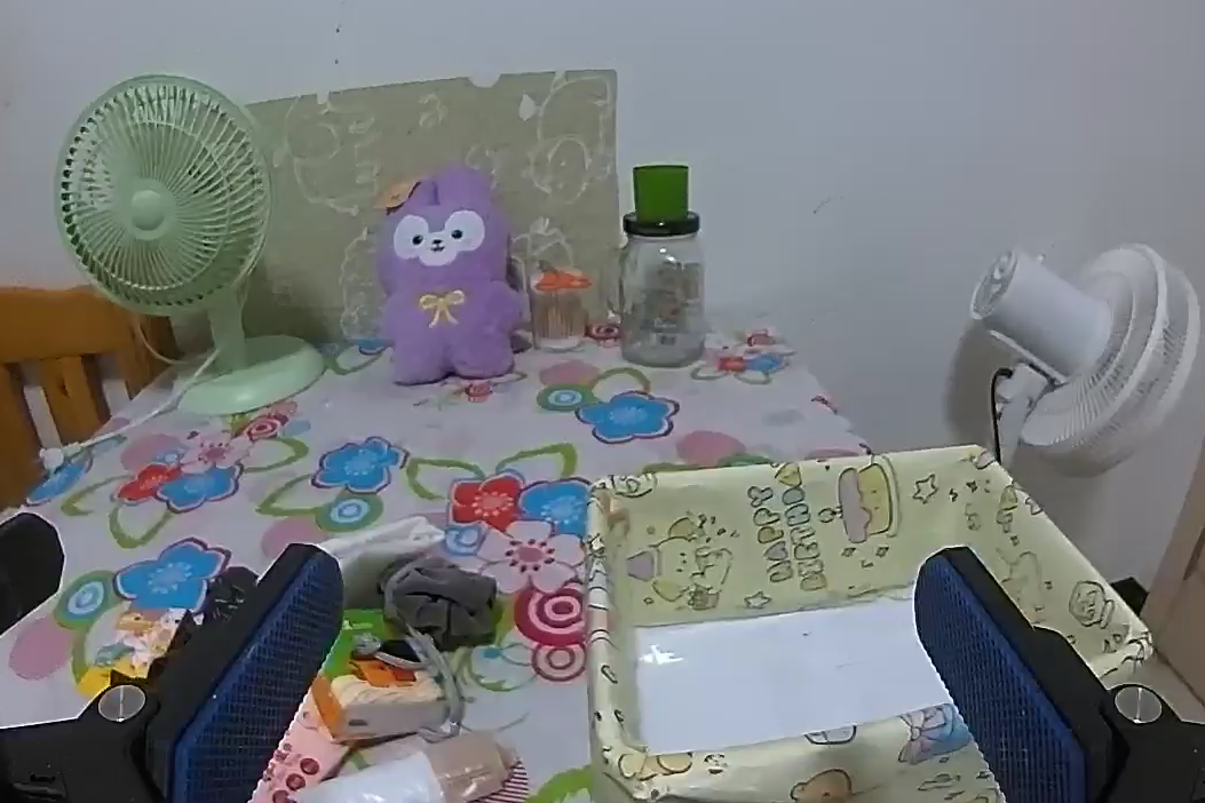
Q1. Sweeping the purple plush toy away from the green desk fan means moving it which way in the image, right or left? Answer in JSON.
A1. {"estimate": "right"}

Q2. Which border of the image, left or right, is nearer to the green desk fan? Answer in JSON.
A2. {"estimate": "left"}

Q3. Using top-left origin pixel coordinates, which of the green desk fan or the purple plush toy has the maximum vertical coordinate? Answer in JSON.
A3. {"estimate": "the purple plush toy"}

